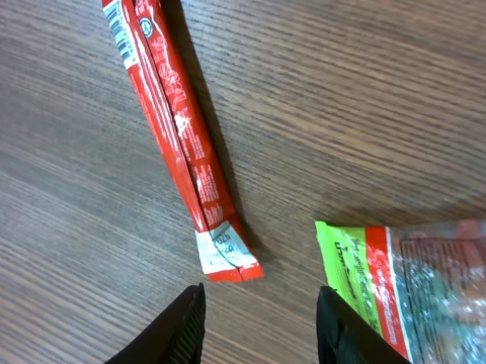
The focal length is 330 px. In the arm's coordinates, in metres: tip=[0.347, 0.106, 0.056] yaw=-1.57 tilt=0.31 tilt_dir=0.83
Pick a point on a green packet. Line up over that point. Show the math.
Green packet: at (467, 288)
Where the gripper would land: (292, 223)
Error right in the image: about 0.068 m
Error up in the image: about -0.008 m
Image right, in the arm's axes = (cos(yaw), sin(yaw)) = (cos(-1.57), sin(-1.57)) = (0.001, -1.000)
Image up, in the arm's axes = (-sin(yaw), cos(yaw)) = (1.000, 0.001)
Move = error right * image right + error up * image up = 0.068 * (0.001, -1.000) + (-0.008) * (1.000, 0.001) = (-0.008, -0.068) m
Target = tip + move = (0.347, 0.106) + (-0.008, -0.068) = (0.339, 0.038) m
Length of the move = sqrt((-0.008)^2 + (-0.068)^2) = 0.068 m
Lined up before moving (within 0.02 m)? 0.068 >= 0.02, so no
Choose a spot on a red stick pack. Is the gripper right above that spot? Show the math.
Red stick pack: at (149, 55)
Where the gripper would land: (292, 223)
Error right in the image: about -0.065 m
Error up in the image: about 0.077 m
Image right, in the arm's axes = (cos(yaw), sin(yaw)) = (cos(-1.57), sin(-1.57)) = (0.001, -1.000)
Image up, in the arm's axes = (-sin(yaw), cos(yaw)) = (1.000, 0.001)
Move = error right * image right + error up * image up = -0.065 * (0.001, -1.000) + 0.077 * (1.000, 0.001) = (0.077, 0.065) m
Target = tip + move = (0.347, 0.106) + (0.077, 0.065) = (0.424, 0.171) m
Length of the move = sqrt(0.077^2 + 0.065^2) = 0.101 m
Lined up (within 0.02 m)? 0.101 >= 0.02, so no
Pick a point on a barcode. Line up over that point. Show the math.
Barcode: at (127, 49)
Where the gripper would land: (292, 223)
Error right in the image: about -0.076 m
Error up in the image: about 0.080 m
Image right, in the arm's axes = (cos(yaw), sin(yaw)) = (cos(-1.57), sin(-1.57)) = (0.001, -1.000)
Image up, in the arm's axes = (-sin(yaw), cos(yaw)) = (1.000, 0.001)
Move = error right * image right + error up * image up = -0.076 * (0.001, -1.000) + 0.080 * (1.000, 0.001) = (0.080, 0.076) m
Target = tip + move = (0.347, 0.106) + (0.080, 0.076) = (0.427, 0.182) m
Length of the move = sqrt(0.080^2 + 0.076^2) = 0.110 m
Lined up before moving (within 0.02 m)? 0.110 >= 0.02, so no
